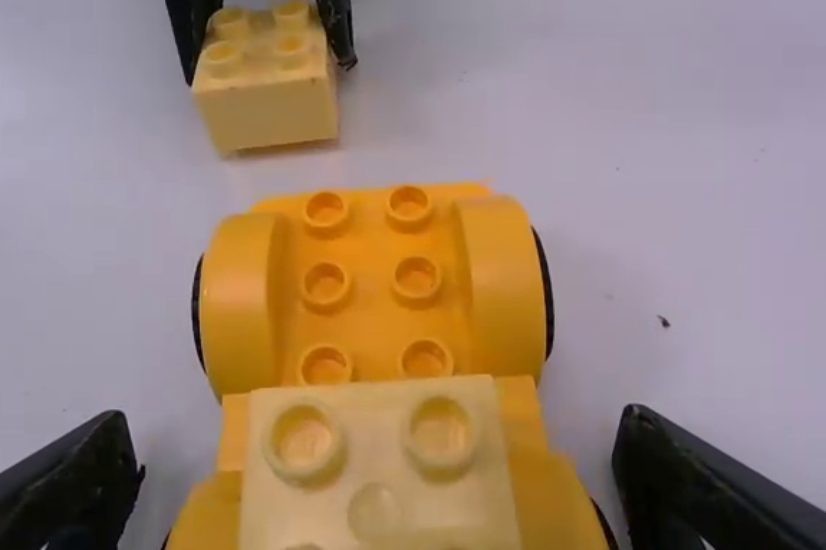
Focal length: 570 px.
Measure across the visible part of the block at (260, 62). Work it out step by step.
Physical size ≈ 3.6 cm
Opposite edges: (253, 12), (272, 146)
Apparent size = √((272 - 253)² + (146 - 12)²) = 135 px
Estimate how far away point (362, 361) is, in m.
0.086
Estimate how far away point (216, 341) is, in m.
0.083
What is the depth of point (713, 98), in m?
0.149
